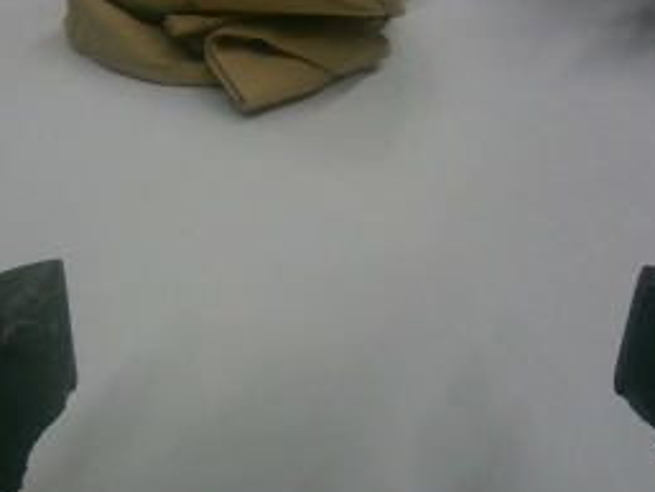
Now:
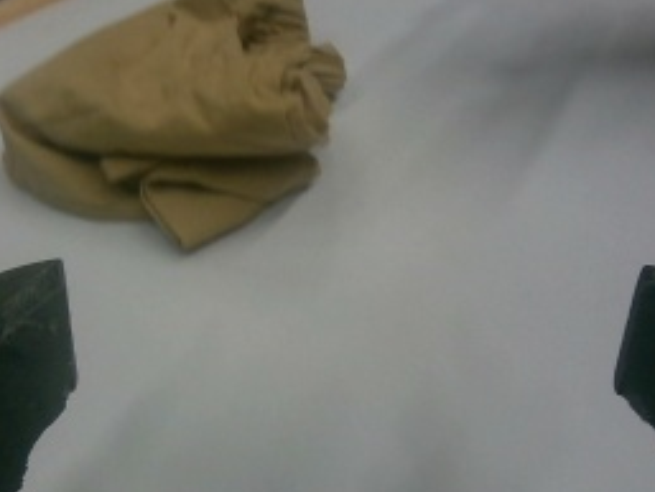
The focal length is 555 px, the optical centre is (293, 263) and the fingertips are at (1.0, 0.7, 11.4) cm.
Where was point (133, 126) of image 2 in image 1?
out of view
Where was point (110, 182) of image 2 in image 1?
[175, 38]
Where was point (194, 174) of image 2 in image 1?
[264, 33]
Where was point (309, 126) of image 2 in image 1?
out of view
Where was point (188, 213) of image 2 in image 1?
[253, 73]
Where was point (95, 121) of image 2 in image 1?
out of view
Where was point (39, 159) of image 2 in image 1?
[103, 15]
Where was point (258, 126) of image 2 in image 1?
out of view
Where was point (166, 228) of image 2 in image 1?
[229, 86]
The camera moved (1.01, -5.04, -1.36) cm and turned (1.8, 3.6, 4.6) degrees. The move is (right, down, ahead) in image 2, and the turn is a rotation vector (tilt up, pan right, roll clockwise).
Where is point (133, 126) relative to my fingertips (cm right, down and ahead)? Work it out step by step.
Match in image 1: out of view, so can't triangulate
Depth ≈ 24.5 cm
Right of the camera = (x − centre x) × depth ÷ focal length = (133 − 293) × 24.5 ÷ 555 = -7.1 cm
Down from the camera = (y − centre y) × depth ÷ focal length = (126 − 263) × 24.5 ÷ 555 = -6.0 cm
From the fingertips = (right, down, depth) − fingertips = (-7.1, -6.0, 24.5) − (1.0, 0.7, 11.4) = (-8.1, -6.7, 13.1) cm
Between the fingers? no
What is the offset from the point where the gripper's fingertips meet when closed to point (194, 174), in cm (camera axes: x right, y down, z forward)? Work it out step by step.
Match in image 1: (264, 33)
Lens distortion: small
Without the rotation = (264, 33) rotated by (-1.8, -3.6, -4.6) degrees = (212, 56)
Shift in y = 56 − 174 = -118 px
Pixels from centre = 56 − 263 = -207 px
Depth = (focal length × move down − pixels from centre × move ahead) ÷ shift = (555 × (-5.04) − (-207) × (-1.36)) ÷ (-118) = (-2797.2 − 281.52) ÷ (-118) = -3078.72 ÷ (-118) = 26.1 cm
Right of the camera = (x − centre x) × depth ÷ focal length = (194 − 293) × 26.1 ÷ 555 = -4.7 cm
Down from the camera = (y − centre y) × depth ÷ focal length = (174 − 263) × 26.1 ÷ 555 = -4.2 cm
From the fingertips = (right, down, depth) − fingertips = (-4.7, -4.2, 26.1) − (1.0, 0.7, 11.4) = (-5.7, -4.9, 14.7) cm
Between the fingers? no
